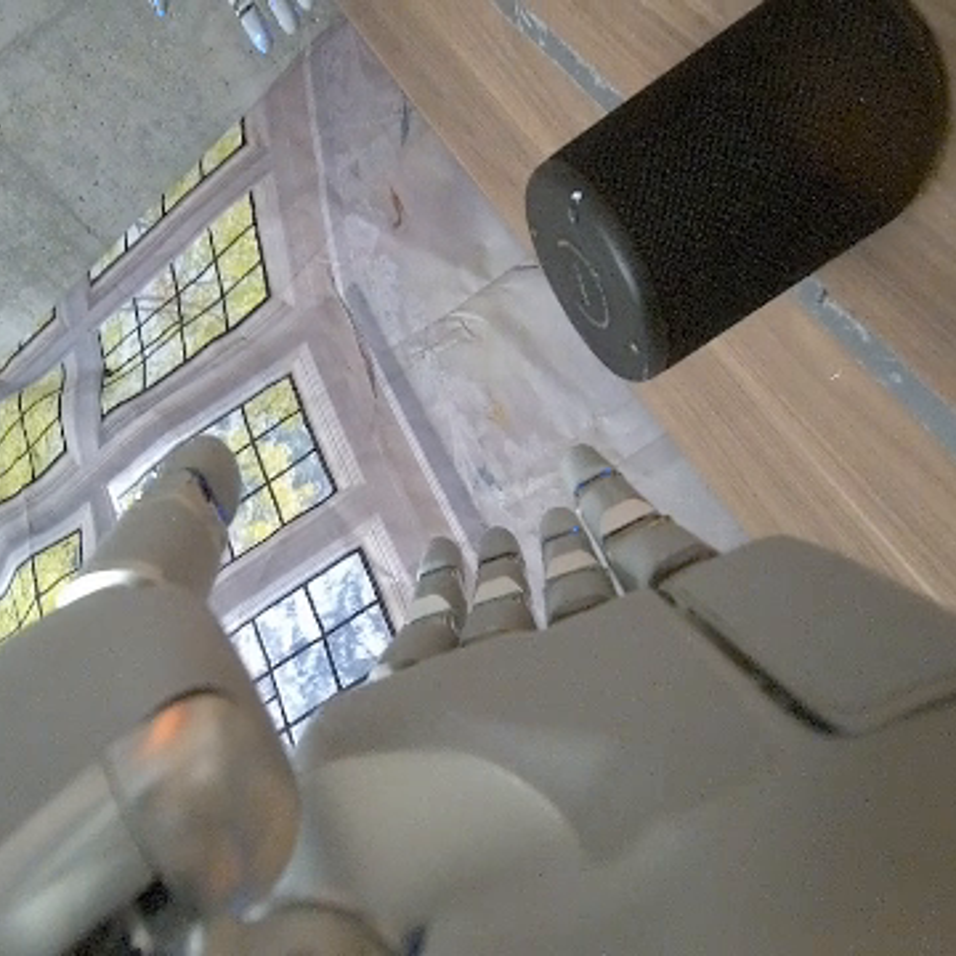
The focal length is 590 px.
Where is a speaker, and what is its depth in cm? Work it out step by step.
Pixel: (742, 171)
Edge pixels: (677, 64), (815, 273)
Size in pixels = √((815 - 677)² + (273 - 64)²) = 250 px
Real size ≈ 7.4 cm
Distance from the camera = focal length × real size / size in pixels = 590 × 7.4 / 250 = 17.5 cm
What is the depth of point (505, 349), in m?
0.600
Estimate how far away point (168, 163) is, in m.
0.921
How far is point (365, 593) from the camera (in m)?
0.564
